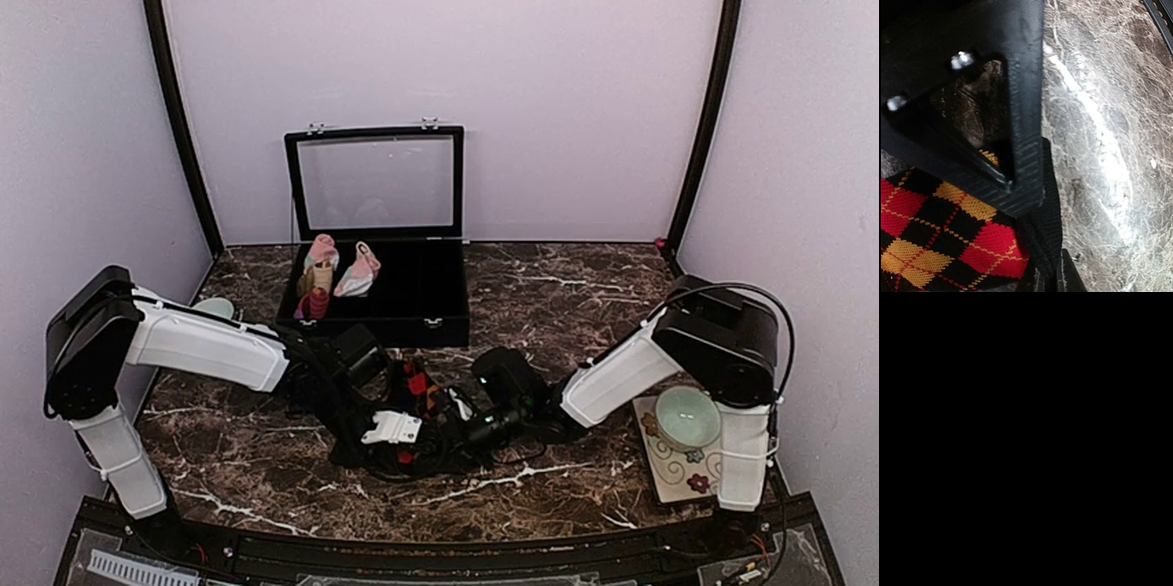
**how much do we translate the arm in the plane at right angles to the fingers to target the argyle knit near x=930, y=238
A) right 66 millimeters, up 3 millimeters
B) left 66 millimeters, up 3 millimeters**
B

